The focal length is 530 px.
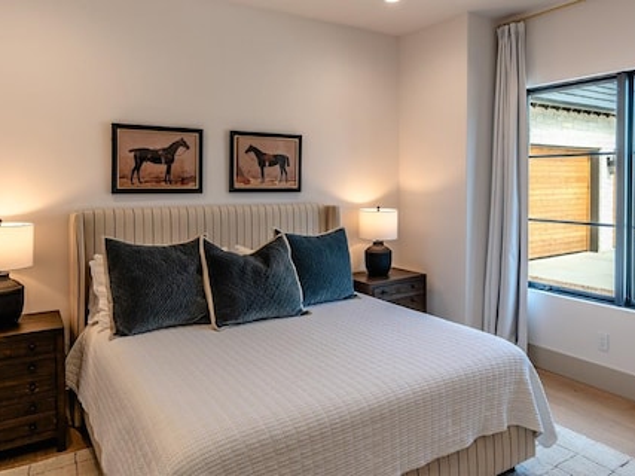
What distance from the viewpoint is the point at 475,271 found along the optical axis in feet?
13.5

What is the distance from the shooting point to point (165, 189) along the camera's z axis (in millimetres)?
3499

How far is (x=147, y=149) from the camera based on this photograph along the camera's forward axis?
3407 millimetres

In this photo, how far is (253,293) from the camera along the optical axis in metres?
2.95

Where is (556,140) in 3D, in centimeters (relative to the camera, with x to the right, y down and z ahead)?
(180, -73, 394)

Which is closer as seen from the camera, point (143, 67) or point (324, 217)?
point (143, 67)

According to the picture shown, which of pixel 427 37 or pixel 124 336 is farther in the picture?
pixel 427 37

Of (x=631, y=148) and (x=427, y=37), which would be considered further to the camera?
(x=427, y=37)

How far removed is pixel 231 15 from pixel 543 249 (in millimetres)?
2888

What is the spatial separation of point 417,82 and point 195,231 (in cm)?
224

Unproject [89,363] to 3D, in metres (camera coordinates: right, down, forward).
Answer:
(-1.14, 0.63, 2.67)

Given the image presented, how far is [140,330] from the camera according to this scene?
2.70m

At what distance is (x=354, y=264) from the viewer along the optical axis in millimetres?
4461

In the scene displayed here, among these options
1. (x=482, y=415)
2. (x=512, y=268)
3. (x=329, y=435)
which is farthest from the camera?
(x=512, y=268)

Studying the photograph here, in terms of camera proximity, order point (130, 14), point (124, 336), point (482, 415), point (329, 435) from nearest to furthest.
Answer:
point (329, 435), point (482, 415), point (124, 336), point (130, 14)

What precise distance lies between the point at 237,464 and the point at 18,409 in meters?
1.68

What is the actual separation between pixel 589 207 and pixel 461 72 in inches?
53.7

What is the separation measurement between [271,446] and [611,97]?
128 inches

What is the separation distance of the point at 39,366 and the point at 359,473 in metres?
1.82

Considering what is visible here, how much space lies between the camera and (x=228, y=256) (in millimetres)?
2993

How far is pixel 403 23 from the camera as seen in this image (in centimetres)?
414

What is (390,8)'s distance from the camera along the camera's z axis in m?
3.80

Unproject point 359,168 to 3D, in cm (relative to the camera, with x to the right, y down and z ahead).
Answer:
(35, -57, 438)
